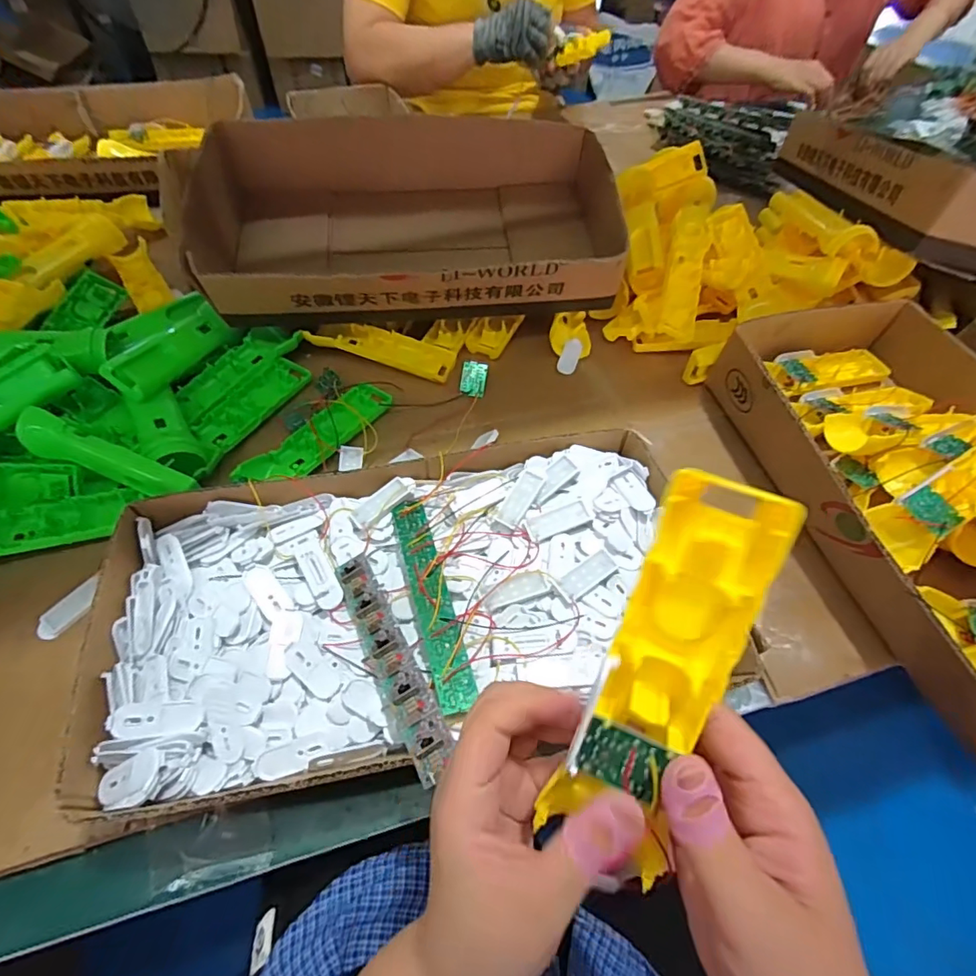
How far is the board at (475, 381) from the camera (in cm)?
54.1
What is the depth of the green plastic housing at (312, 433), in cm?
48.5
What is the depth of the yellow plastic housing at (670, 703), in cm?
19.4
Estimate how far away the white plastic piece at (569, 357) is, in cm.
57.5
